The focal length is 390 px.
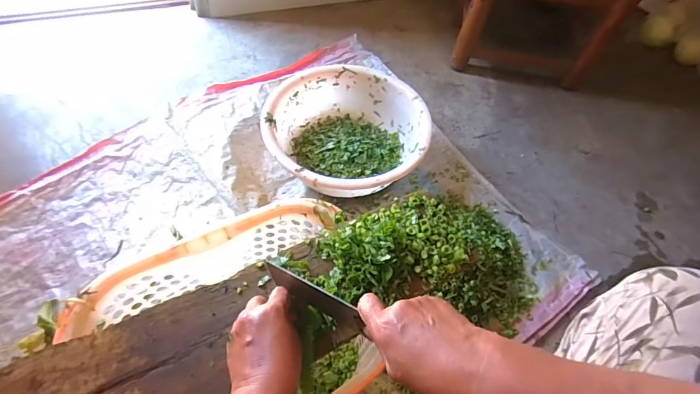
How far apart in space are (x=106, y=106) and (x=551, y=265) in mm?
1132

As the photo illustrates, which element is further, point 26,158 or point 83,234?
point 26,158

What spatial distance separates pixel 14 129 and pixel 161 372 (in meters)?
0.86

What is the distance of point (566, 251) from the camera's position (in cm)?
83.9

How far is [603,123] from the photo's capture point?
1.08 m

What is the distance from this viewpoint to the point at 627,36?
136.2 centimetres

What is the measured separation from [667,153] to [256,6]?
4.206 feet

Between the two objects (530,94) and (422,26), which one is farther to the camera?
(422,26)

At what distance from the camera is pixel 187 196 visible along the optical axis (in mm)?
842

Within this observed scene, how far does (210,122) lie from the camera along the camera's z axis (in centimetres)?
91.2

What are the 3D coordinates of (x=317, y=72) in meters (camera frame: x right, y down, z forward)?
(-0.078, -0.303, 0.950)

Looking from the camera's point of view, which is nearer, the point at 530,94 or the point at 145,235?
the point at 145,235

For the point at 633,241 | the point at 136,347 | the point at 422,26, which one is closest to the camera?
the point at 136,347

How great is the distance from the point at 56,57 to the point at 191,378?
1104mm

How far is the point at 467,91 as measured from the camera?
1123 millimetres

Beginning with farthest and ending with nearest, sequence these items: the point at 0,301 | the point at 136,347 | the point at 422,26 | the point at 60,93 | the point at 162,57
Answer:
the point at 422,26 → the point at 162,57 → the point at 60,93 → the point at 0,301 → the point at 136,347

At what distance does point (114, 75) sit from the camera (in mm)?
1082

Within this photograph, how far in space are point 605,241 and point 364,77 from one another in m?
0.67

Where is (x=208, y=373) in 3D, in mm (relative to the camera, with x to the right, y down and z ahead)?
(-160, 199, 440)

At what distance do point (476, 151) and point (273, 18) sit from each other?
0.80 meters

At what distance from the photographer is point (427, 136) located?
0.84 metres

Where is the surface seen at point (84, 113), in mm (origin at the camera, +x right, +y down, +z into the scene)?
(-666, -210, 981)

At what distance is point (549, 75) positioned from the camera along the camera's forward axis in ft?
3.81
